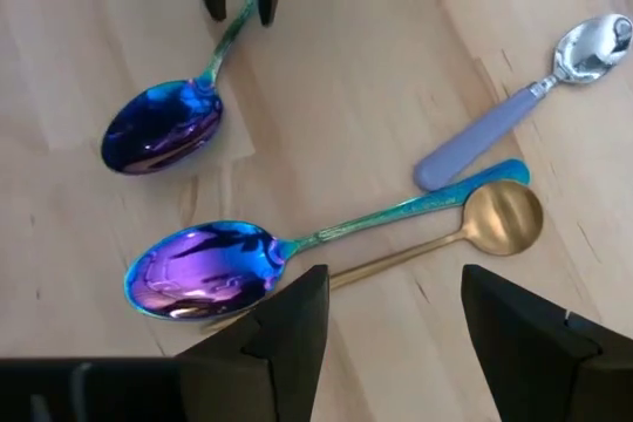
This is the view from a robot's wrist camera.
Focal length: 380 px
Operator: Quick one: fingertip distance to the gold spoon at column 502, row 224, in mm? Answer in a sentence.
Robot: The distance separating the gold spoon at column 502, row 224 from the fingertips is 103mm.
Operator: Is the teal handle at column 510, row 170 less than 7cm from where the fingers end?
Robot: no
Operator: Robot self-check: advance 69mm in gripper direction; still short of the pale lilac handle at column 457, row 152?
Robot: yes
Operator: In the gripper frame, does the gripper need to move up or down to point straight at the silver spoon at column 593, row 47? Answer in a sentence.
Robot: For pointing at the silver spoon at column 593, row 47, the required vertical shift in the tool frame is up.
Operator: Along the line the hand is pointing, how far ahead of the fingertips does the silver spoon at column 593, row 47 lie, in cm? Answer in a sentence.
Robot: To be level with the silver spoon at column 593, row 47, the gripper must still advance 14.5cm.
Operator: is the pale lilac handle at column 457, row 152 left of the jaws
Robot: no
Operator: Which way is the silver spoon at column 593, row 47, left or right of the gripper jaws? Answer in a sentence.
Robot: To line up with the silver spoon at column 593, row 47, the gripper must shift right.
